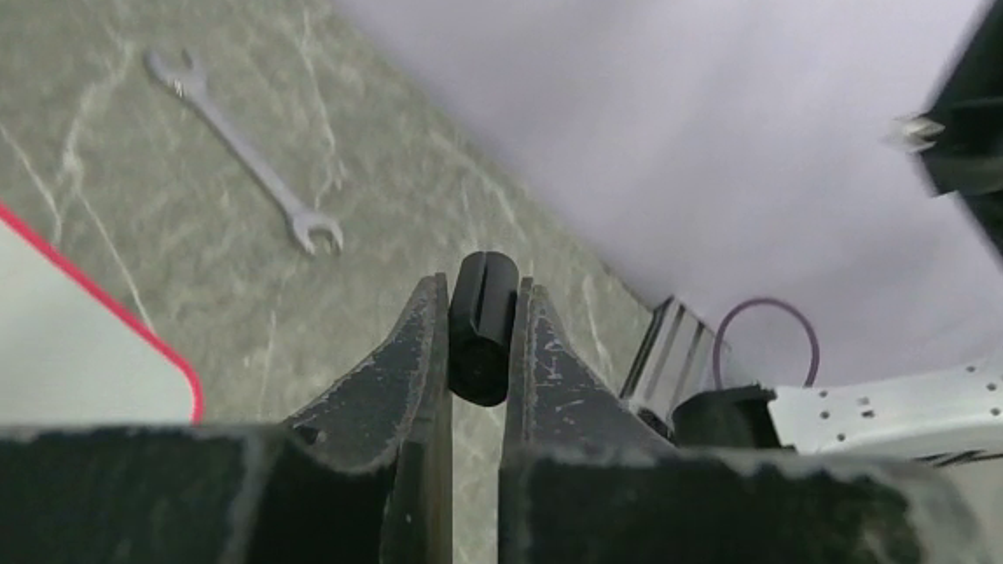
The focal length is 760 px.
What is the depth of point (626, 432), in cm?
7.9
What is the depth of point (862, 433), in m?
0.514
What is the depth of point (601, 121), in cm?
80.6
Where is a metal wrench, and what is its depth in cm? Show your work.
Location: (186, 81)
Endpoints: (170, 63), (317, 231)
Span in the image = sqrt((317 - 170)^2 + (231 - 63)^2) = 223 px
Real span ≈ 18.8 cm
Depth = focal length * real span / span in the image = 760 * 18.8 / 223 = 64.1 cm
